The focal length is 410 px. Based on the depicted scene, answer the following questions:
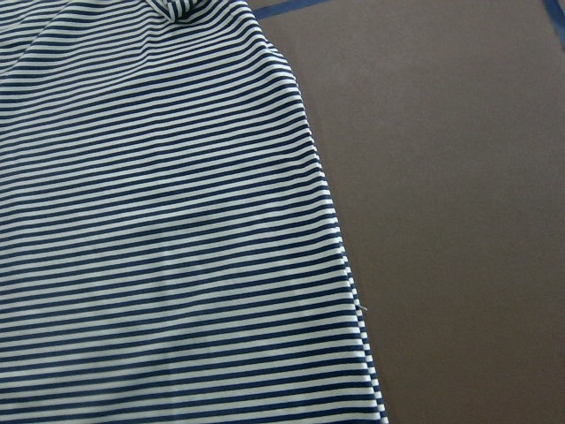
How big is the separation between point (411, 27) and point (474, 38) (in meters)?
0.04

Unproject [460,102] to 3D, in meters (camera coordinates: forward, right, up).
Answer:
(0.264, 0.114, 0.070)

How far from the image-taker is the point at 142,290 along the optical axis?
0.821ft

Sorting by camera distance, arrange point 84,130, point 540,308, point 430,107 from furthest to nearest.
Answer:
1. point 84,130
2. point 430,107
3. point 540,308

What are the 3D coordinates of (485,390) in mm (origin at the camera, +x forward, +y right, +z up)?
(216, 107, -96)

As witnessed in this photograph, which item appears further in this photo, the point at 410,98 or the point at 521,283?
the point at 410,98

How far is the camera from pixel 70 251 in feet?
0.88

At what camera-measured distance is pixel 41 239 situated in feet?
0.89

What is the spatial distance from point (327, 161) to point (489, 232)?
0.11m

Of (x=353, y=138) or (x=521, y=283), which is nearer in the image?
(x=521, y=283)

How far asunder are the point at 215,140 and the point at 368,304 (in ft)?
0.47

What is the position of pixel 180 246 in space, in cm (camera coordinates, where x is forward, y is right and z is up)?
(25.7, -6.5, -2.3)

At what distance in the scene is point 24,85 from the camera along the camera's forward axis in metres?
0.31

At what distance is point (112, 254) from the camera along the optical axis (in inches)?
10.29

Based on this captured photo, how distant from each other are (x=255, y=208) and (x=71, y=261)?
125mm

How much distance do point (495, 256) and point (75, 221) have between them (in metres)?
0.27

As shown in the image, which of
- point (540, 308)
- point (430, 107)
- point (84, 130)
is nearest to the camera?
point (540, 308)

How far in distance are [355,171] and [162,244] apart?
0.13 metres

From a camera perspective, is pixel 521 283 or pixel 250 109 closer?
pixel 521 283

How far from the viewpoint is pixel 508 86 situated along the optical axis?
0.860ft

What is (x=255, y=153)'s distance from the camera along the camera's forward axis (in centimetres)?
26.6

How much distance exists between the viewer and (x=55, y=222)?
0.902 feet

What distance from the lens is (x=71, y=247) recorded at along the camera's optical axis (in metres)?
0.27
